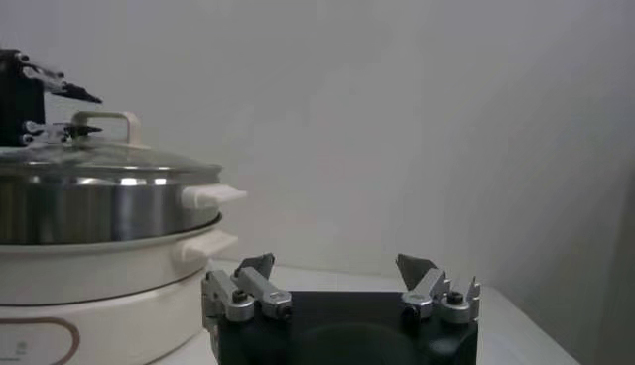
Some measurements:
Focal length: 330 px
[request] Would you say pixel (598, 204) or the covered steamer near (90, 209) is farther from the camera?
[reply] Pixel (598, 204).
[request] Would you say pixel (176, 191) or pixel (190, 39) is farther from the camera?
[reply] Pixel (190, 39).
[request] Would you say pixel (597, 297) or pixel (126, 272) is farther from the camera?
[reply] Pixel (597, 297).
